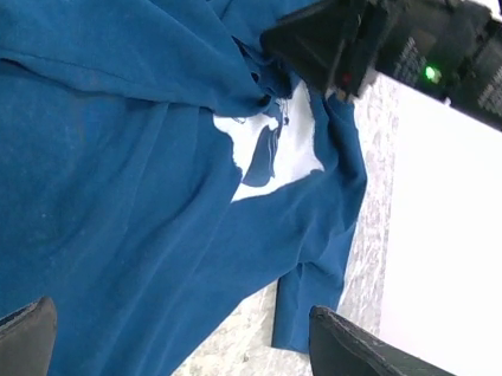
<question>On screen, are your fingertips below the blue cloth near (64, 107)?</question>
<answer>yes</answer>
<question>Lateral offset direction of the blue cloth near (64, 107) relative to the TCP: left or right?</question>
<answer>left</answer>
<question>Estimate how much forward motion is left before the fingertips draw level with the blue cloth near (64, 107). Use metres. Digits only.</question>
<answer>0.15</answer>
